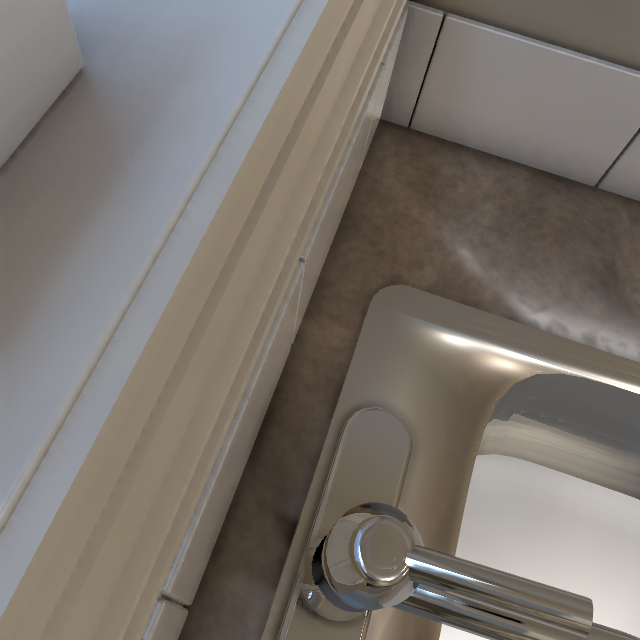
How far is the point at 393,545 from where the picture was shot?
265 millimetres

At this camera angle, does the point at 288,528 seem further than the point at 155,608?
Yes

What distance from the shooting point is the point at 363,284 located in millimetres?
513

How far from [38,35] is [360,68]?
148 millimetres

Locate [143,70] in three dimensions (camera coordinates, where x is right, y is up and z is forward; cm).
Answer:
(-4.7, 6.7, 15.7)

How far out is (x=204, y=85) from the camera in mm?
157

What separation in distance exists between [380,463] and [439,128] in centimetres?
35.3

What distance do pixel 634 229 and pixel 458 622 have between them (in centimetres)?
43.3

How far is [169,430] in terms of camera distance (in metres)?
0.151

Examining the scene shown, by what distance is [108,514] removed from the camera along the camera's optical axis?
0.131 m

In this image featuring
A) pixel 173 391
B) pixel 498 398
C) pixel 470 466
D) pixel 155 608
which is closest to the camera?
pixel 173 391

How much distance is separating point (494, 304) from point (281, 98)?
15.54 inches

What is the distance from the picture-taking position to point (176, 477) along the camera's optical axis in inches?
6.31

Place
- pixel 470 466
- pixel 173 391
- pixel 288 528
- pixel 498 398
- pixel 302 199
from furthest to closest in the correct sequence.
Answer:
pixel 498 398
pixel 470 466
pixel 288 528
pixel 302 199
pixel 173 391

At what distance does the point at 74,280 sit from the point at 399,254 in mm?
429

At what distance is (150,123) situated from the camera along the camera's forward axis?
0.488ft

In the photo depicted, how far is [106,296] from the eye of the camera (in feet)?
0.408

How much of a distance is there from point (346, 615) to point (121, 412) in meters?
0.297

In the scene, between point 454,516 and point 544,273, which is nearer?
point 454,516

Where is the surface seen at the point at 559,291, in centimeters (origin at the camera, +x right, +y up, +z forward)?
(21.8, 2.6, 53.3)

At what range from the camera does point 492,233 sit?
55.7 centimetres

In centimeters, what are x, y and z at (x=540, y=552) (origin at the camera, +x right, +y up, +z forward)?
(22.0, -23.1, 58.3)

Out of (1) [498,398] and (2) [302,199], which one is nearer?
(2) [302,199]
